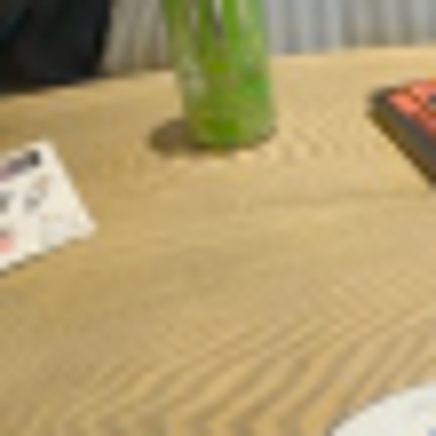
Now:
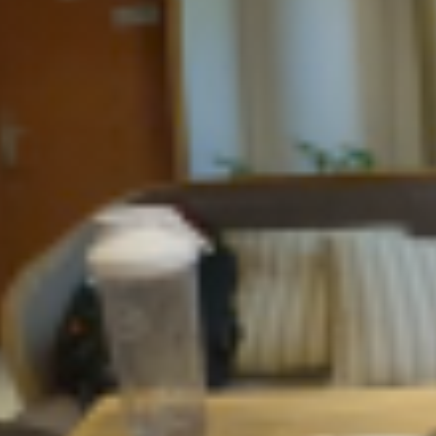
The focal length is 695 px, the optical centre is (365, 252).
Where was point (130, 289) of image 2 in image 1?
out of view
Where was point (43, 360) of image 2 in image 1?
out of view
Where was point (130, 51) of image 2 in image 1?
out of view
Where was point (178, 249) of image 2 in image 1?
out of view
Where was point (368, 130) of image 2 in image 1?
out of view
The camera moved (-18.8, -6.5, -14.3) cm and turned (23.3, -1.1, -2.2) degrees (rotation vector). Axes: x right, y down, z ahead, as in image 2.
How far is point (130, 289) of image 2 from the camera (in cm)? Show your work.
Same point in image 1: out of view, so can't triangulate
Estimated depth ≈ 53.5 cm
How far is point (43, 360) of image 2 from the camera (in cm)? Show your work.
Same point in image 1: out of view, so can't triangulate
Estimated depth ≈ 124.0 cm
